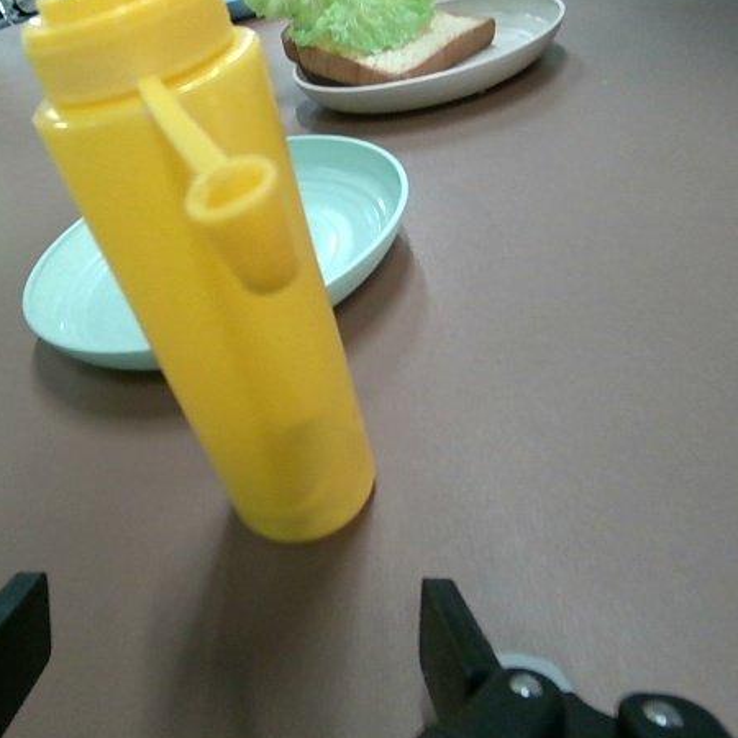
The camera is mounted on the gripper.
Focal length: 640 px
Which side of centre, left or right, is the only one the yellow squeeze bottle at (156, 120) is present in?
Left.
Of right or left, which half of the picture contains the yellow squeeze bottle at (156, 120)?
Left.
